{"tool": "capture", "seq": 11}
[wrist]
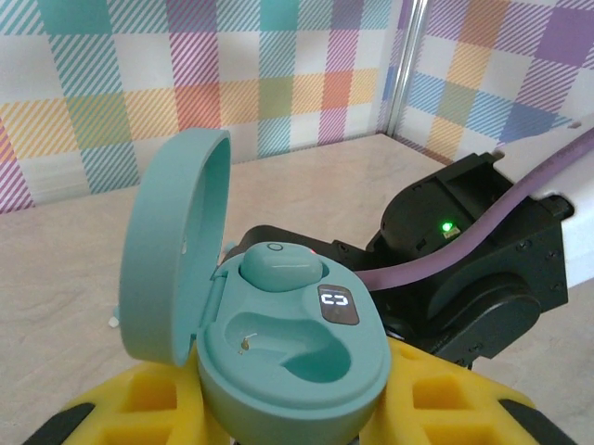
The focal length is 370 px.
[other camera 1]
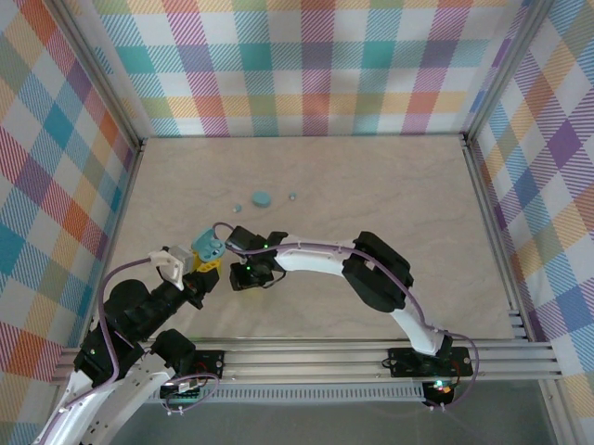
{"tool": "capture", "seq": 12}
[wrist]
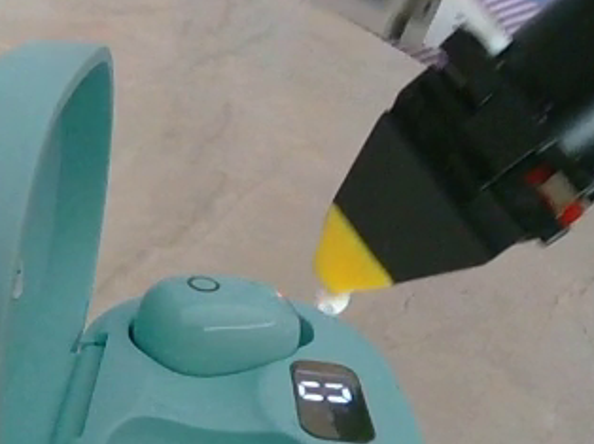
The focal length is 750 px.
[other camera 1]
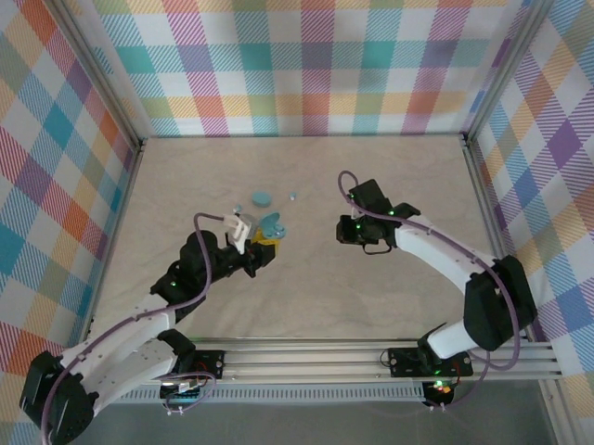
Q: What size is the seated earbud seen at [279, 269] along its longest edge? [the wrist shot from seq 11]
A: 2.1cm
